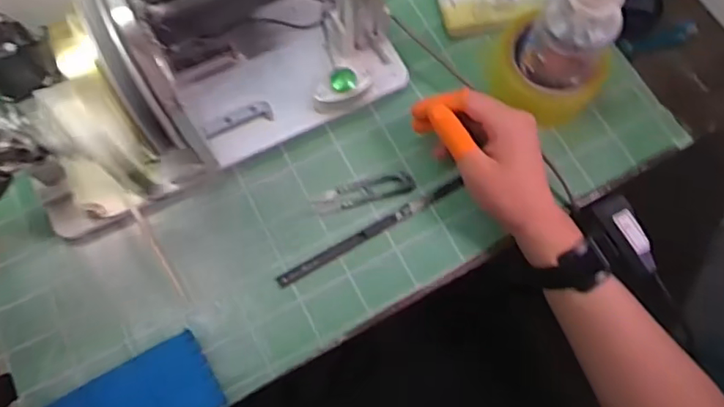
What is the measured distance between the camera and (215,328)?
1.585ft

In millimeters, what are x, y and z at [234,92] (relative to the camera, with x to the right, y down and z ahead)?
(-120, -104, 530)

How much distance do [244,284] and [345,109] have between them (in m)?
0.18

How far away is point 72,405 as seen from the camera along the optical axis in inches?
17.35

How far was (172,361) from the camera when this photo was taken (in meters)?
0.47

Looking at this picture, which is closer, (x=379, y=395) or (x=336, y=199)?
(x=336, y=199)

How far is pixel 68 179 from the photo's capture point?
0.48 meters

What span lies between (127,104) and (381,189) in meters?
0.24

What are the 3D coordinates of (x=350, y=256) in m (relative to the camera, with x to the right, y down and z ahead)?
(-0.010, 0.047, 0.505)

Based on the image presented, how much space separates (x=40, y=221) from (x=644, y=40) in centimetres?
59.3

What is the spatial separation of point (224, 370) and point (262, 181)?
170mm

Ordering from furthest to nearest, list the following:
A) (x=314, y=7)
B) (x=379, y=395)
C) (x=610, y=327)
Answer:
1. (x=379, y=395)
2. (x=314, y=7)
3. (x=610, y=327)

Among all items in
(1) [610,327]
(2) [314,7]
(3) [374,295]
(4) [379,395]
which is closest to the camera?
(1) [610,327]

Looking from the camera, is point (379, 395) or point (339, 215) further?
point (379, 395)

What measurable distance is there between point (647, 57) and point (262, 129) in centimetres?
38.3

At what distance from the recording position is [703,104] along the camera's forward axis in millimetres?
545

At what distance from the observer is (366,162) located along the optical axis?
20.89 inches

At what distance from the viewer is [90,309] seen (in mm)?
495

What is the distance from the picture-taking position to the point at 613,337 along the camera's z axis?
443 mm

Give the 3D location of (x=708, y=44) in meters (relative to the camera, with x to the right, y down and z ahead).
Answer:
(0.349, -0.160, 0.564)

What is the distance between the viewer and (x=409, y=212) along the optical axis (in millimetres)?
515

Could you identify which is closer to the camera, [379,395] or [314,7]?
[314,7]
